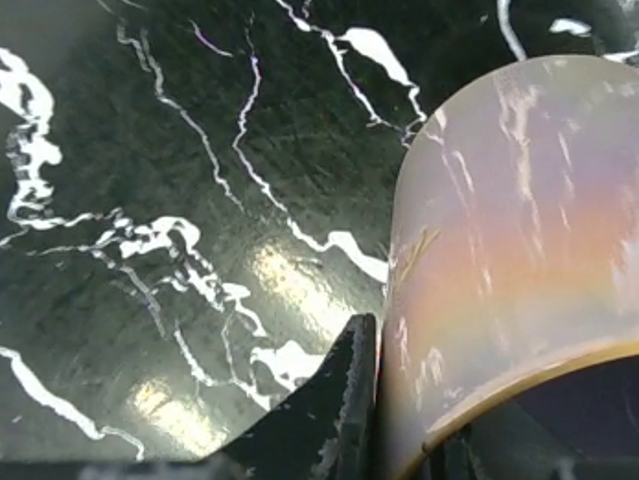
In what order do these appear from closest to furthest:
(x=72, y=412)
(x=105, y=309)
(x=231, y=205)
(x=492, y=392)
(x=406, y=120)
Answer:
(x=492, y=392) < (x=406, y=120) < (x=231, y=205) < (x=105, y=309) < (x=72, y=412)

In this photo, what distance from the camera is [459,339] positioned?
104 mm

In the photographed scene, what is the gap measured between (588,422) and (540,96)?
0.074 metres

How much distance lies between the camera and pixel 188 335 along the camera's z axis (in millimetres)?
296

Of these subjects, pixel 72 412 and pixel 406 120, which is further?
pixel 72 412

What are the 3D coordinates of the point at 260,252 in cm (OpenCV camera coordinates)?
(-2.1, 0.5, 27.7)

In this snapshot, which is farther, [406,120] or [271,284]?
[271,284]

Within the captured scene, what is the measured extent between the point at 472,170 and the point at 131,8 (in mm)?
155

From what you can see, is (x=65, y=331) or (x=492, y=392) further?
(x=65, y=331)

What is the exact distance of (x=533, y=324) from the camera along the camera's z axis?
95mm

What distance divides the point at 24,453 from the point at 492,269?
0.926 feet

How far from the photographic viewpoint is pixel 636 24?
0.226 meters

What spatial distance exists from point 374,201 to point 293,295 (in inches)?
1.98

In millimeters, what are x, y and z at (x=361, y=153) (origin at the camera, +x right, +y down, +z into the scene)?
(15, -31, 257)

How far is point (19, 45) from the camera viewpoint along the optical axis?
0.856 ft

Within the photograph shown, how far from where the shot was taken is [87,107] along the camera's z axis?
26.6cm

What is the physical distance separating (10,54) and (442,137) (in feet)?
0.555

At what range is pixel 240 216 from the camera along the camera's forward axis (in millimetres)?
273

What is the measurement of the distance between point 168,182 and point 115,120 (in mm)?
28

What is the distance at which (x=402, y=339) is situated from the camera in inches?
4.68

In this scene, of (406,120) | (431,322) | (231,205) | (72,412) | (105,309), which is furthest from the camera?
(72,412)

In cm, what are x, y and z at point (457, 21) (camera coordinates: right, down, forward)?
(4.6, -7.2, 23.5)

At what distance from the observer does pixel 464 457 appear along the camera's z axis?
0.264 ft
